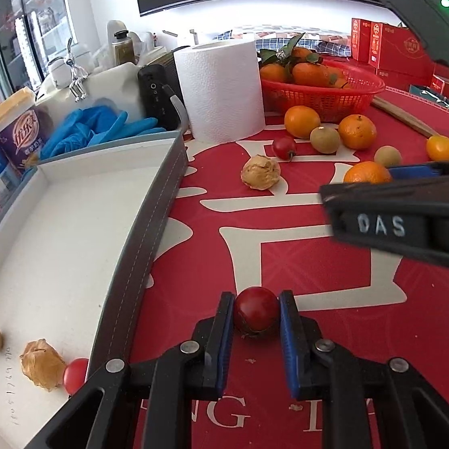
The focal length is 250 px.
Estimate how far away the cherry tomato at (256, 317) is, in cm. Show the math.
Actual span ≈ 2.4 cm
Edges: (255, 336), (258, 286)
Span in the image = √((258 − 255)² + (336 − 286)²) = 50 px
Depth = focal length × actual span / span in the image = 250 × 2.4 / 50 = 12.0 cm
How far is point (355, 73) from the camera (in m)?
0.285
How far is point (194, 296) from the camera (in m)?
0.139
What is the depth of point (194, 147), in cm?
24.2
